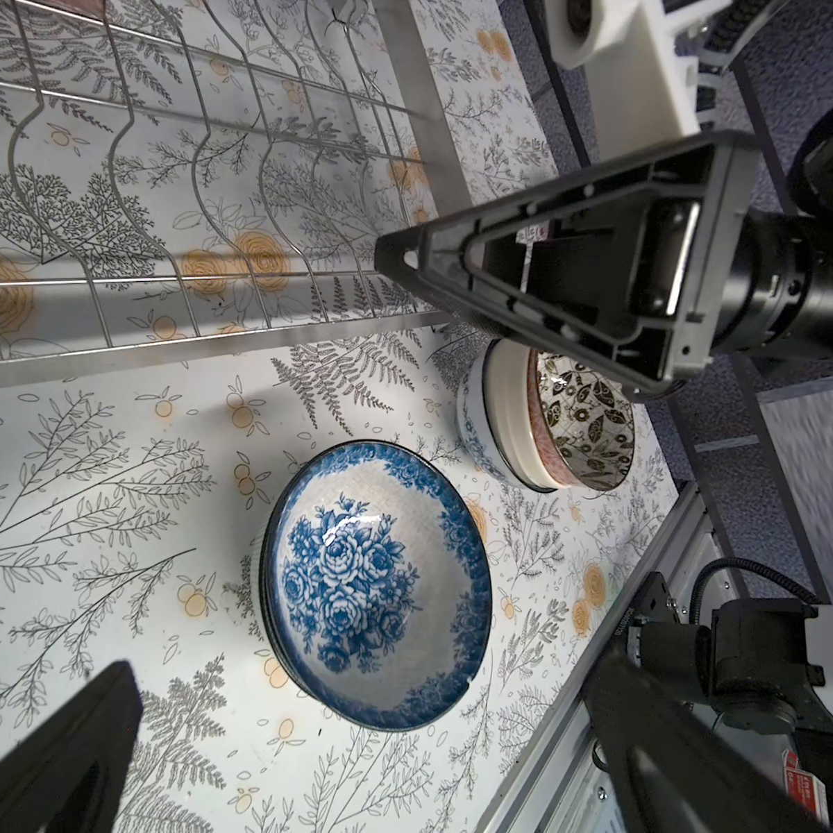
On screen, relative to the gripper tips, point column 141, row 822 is lower.
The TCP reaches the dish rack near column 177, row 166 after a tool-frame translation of 4.3 inches left, 3.4 inches up and 9.8 inches forward.
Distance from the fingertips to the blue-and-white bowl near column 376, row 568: 6.7 inches.
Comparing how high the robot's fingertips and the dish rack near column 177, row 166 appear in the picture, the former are lower.
